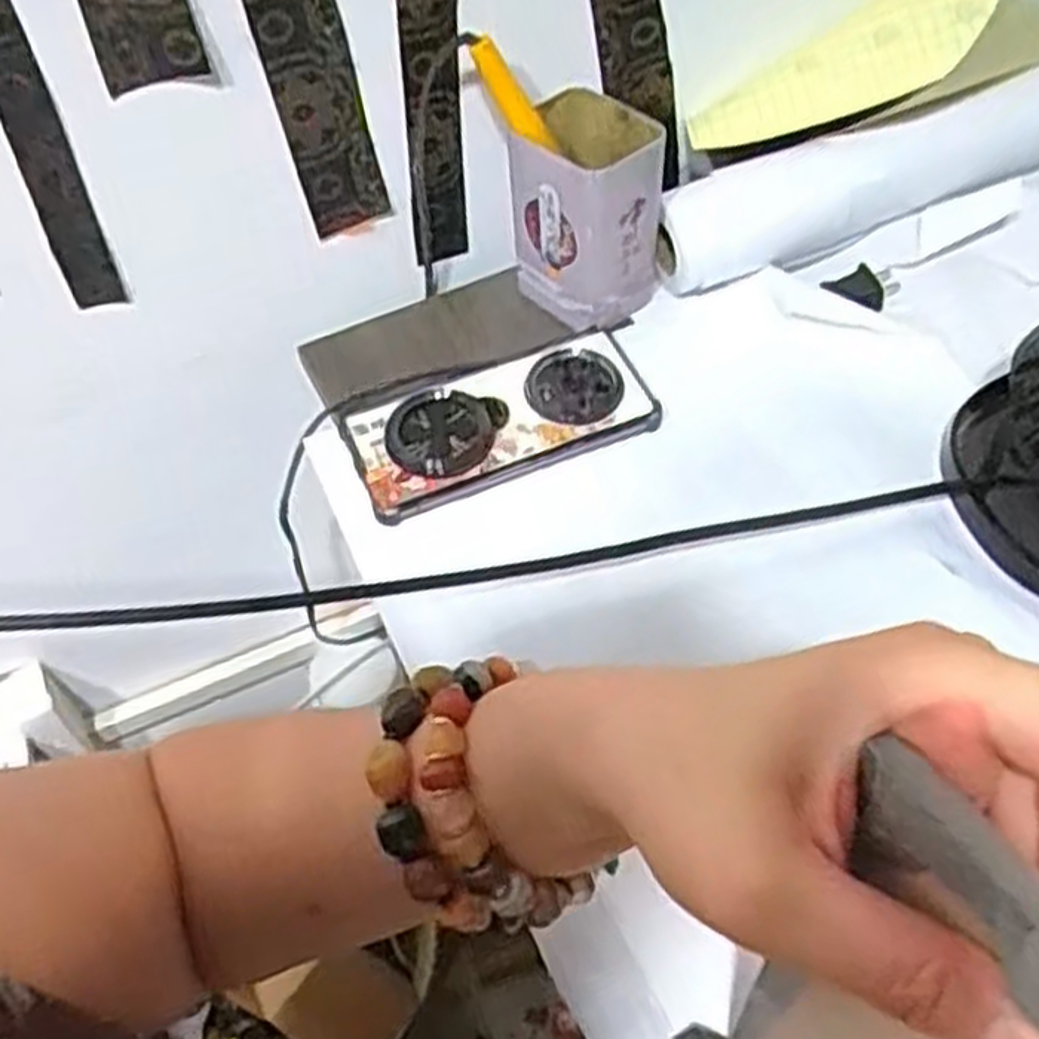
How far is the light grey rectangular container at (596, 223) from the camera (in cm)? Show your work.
Opposite edges: (585, 88), (585, 330)
Physical size: about 13.8 cm
Apparent size = 330 - 88 = 242 px
Focal length: about 1090 px
Distance from the camera = focal length * physical size / apparent size = 1090 * 13.8 / 242 = 62.2 cm
